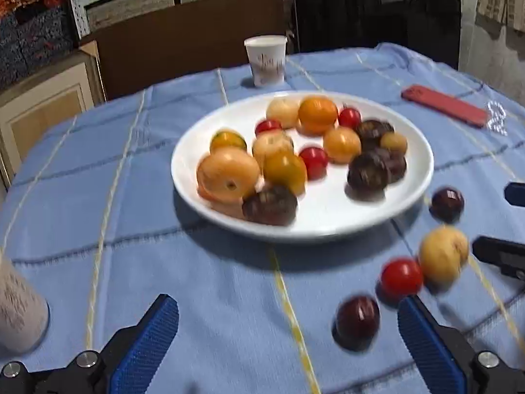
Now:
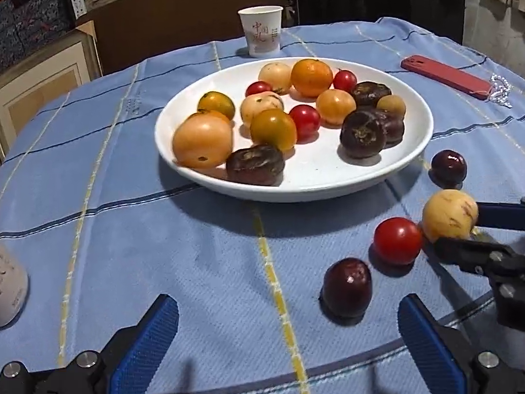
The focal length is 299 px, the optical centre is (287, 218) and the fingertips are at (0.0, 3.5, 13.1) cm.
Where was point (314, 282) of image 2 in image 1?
[328, 316]
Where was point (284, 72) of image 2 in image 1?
[291, 109]
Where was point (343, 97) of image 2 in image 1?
[349, 137]
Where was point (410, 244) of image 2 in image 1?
[414, 280]
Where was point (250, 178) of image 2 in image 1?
[266, 219]
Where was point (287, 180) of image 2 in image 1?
[300, 221]
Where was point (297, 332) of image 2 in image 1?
[313, 360]
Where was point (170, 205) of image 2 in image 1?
[188, 242]
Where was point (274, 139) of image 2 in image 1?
[286, 181]
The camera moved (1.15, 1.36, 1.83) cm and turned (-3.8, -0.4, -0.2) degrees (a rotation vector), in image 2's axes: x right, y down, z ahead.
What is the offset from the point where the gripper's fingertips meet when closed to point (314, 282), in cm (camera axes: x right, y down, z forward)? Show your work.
Same point in image 1: (328, 316)
Lens distortion: too large to triangulate
Estimated depth ≈ 17.7 cm
Right of the camera = (x − centre x) × depth / focal length = (314 − 287) × 17.7 / 299 = 1.6 cm
Down from the camera = (y − centre y) × depth / focal length = (282 − 218) × 17.7 / 299 = 3.8 cm
From the fingertips = (right, down, depth) − fingertips = (1.6, 3.8, 17.7) − (0.0, 3.5, 13.1) = (1.6, 0.3, 4.6) cm
Would the fingertips close on that exact spot? no
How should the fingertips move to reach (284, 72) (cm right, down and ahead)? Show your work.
Same point in image 1: (291, 109)
Lens distortion: too large to triangulate
Estimated depth ≈ 30.8 cm
Right of the camera ≈ -0.4 cm
Down from the camera ≈ -16.4 cm
From the fingertips = (right, down, depth) − fingertips = (-0.4, -16.4, 30.8) − (0.0, 3.5, 13.1) = (-0.4, -19.9, 17.7) cm
Would the fingertips close on that exact spot? no
